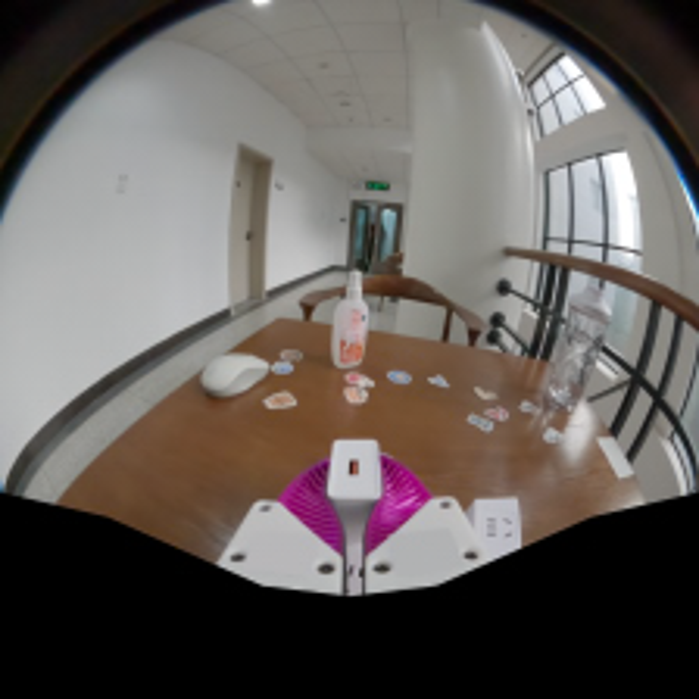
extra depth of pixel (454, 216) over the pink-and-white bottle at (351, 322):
0.89 m
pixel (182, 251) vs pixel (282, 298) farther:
pixel (282, 298)
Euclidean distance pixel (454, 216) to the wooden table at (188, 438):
1.52 m
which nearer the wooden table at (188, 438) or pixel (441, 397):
the wooden table at (188, 438)
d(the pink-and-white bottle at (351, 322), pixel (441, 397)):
0.17 m
